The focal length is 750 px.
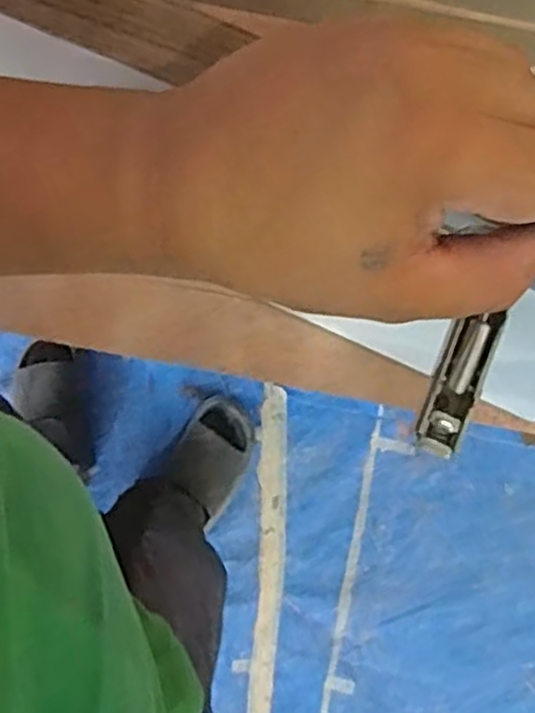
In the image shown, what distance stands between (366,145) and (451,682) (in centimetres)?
124.2

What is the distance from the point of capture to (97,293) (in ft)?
1.832

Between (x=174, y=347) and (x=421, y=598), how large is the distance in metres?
0.872

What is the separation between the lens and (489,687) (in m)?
1.260

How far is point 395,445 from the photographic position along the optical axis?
1284 mm

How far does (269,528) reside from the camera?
129.5 centimetres

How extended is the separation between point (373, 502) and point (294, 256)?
1.142 meters

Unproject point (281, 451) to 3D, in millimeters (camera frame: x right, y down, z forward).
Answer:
(27, 144, 1305)

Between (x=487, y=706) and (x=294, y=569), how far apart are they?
351 mm

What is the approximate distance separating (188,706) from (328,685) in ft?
2.755

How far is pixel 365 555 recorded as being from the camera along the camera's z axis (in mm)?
1289

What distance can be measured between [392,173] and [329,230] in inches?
0.87

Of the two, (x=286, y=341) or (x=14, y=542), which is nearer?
(x=14, y=542)

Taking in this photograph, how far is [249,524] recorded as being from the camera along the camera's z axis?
1292mm

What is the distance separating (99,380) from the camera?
1.309m

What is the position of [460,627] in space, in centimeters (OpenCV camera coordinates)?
(30.8, 40.7, 127.2)

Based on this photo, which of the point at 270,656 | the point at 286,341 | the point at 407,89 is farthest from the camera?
the point at 270,656

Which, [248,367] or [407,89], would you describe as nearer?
[407,89]

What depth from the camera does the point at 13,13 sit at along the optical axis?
24.6 centimetres

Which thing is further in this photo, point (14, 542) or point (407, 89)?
point (14, 542)

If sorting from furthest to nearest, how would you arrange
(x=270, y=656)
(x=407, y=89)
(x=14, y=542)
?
(x=270, y=656), (x=14, y=542), (x=407, y=89)

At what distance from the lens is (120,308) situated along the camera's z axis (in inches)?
22.05

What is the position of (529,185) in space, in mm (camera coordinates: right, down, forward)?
(66, -43, 178)
